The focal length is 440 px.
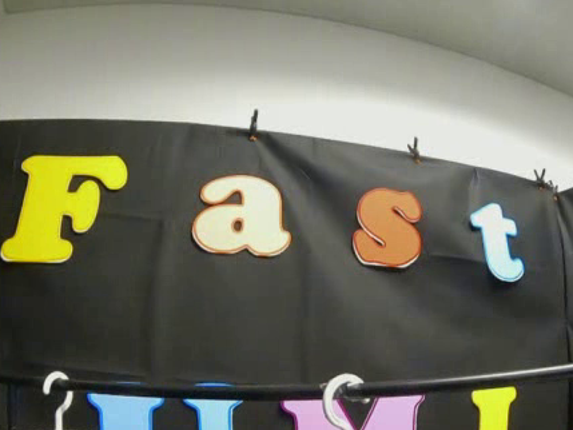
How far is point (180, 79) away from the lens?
155.4 centimetres

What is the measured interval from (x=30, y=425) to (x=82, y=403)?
14.0 cm

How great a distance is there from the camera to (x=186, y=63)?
63.14 inches

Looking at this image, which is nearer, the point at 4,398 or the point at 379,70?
the point at 4,398

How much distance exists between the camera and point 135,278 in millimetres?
864

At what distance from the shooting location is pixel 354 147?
1.19m

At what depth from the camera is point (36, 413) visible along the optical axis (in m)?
0.67

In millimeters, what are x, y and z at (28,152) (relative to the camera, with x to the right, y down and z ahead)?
(-656, -212, 955)

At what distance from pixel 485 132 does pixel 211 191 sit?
1353 mm

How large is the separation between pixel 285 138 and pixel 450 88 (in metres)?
1.14

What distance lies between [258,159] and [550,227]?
0.93 m

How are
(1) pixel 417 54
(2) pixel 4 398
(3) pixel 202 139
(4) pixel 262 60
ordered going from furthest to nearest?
(1) pixel 417 54 → (4) pixel 262 60 → (3) pixel 202 139 → (2) pixel 4 398

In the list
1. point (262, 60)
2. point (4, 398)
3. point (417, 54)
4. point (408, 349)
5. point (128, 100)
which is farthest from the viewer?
point (417, 54)

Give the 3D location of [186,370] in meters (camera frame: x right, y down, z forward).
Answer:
(-0.208, 0.352, 0.795)

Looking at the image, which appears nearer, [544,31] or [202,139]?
[202,139]

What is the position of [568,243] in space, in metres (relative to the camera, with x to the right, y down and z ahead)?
(0.892, 0.062, 1.148)

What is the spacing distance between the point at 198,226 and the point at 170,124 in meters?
0.35

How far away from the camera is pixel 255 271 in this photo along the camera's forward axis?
3.083ft

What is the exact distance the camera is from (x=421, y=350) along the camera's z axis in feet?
3.05

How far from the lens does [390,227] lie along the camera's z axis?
1073 mm

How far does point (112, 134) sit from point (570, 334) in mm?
1437

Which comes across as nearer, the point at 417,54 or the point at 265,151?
the point at 265,151

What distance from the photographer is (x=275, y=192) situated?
1.05 meters
